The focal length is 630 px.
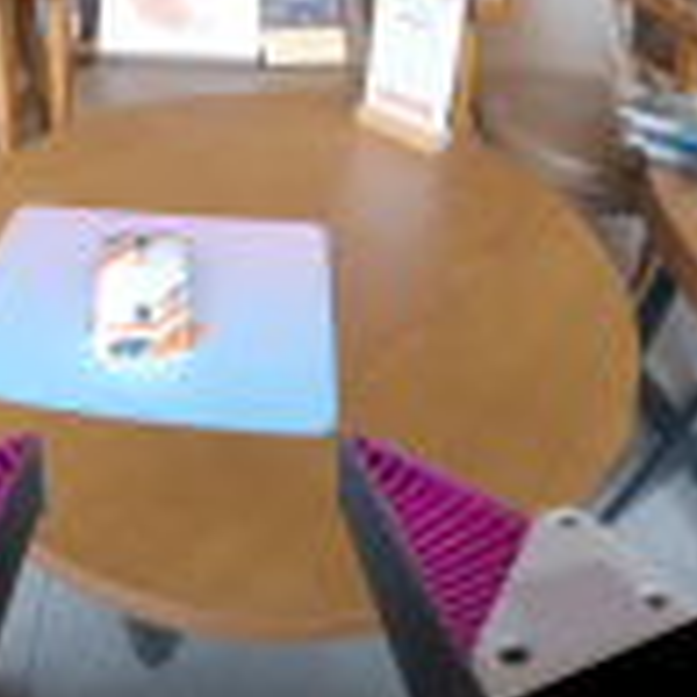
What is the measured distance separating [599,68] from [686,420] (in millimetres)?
872

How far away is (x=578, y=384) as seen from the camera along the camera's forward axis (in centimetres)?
43.6

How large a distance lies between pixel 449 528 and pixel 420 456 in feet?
0.851

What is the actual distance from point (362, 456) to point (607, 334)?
0.387 meters

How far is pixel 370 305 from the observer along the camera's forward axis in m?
0.462

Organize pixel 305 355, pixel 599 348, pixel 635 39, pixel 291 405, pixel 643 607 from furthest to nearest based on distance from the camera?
pixel 635 39 > pixel 599 348 > pixel 305 355 > pixel 291 405 > pixel 643 607

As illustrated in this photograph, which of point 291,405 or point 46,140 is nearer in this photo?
point 291,405

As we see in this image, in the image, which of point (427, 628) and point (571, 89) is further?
point (571, 89)

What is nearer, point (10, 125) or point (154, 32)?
point (10, 125)

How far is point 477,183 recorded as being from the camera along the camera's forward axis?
61.0 cm

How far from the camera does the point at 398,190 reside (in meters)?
0.580

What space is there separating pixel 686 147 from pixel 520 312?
442mm

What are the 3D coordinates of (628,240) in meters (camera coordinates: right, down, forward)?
(0.789, -0.247, 1.602)

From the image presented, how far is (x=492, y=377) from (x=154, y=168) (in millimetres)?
356

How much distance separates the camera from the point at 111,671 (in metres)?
0.677

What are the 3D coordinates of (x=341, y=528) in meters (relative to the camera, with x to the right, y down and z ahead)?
(0.000, 0.099, 0.337)

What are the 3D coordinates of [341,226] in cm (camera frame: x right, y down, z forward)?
(-0.5, -10.2, 52.6)

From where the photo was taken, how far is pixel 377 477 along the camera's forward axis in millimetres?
142

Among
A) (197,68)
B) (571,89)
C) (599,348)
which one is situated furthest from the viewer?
(571,89)

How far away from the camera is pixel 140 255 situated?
1.298ft

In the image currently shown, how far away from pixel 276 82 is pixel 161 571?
847mm

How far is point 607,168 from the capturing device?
89.8 centimetres

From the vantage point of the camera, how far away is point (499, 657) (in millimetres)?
83
